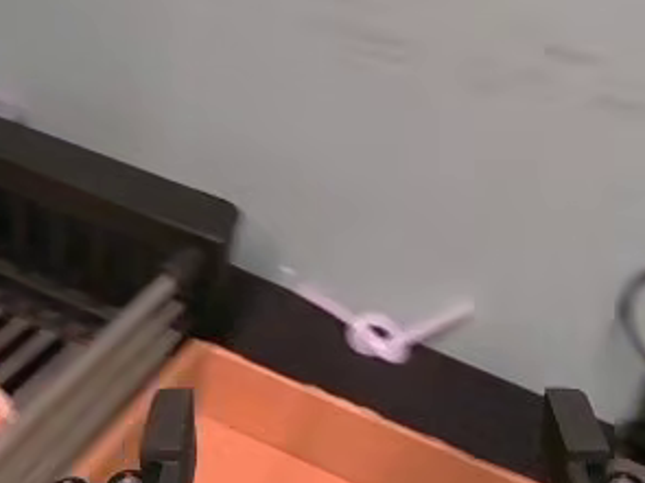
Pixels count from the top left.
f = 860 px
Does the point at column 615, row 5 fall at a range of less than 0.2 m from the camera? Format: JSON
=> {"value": false}
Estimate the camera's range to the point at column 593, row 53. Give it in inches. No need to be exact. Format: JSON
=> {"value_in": 14}
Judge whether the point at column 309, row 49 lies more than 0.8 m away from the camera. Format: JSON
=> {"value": false}
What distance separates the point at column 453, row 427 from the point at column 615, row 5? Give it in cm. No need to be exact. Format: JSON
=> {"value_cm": 21}
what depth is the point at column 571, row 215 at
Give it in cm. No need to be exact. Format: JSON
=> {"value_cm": 40}
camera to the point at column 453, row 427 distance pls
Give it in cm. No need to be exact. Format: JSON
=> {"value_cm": 42}
